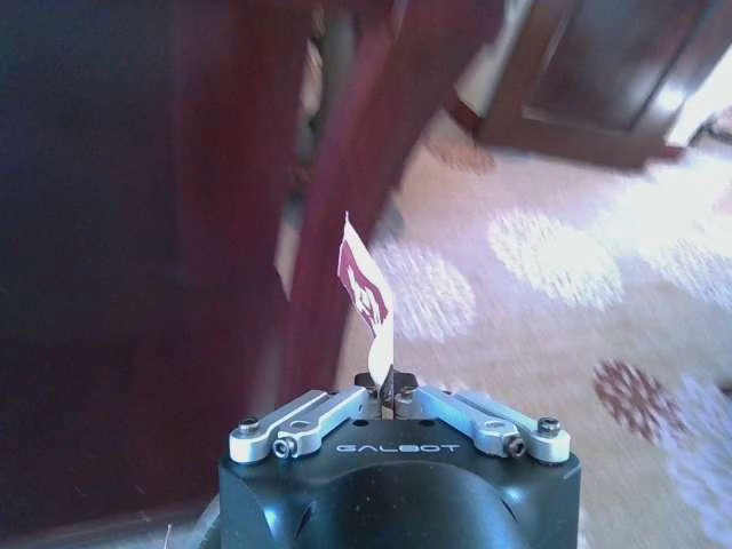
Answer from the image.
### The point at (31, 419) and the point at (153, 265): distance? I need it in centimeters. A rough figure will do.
~30 cm

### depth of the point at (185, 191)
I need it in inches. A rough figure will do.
~29 in

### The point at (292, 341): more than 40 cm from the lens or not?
Yes

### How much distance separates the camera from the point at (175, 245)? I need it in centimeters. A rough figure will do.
~79 cm

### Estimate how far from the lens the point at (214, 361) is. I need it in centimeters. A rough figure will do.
~74 cm

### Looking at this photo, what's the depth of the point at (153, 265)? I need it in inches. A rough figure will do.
~32 in

